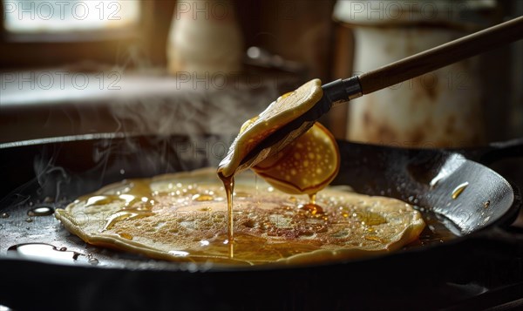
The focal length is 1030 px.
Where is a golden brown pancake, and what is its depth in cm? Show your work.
Pixel: (257, 220)
Edges: (56, 212), (422, 228)
Size in pixels = √((422 − 56)² + (228 − 212)²) = 366 px
Physical size ≈ 19.0 cm
Depth = focal length × physical size ÷ size in pixels = 1030 × 19.0 ÷ 366 = 53.5 cm
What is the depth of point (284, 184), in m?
0.561
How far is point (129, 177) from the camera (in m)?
0.640
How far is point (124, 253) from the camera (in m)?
0.496
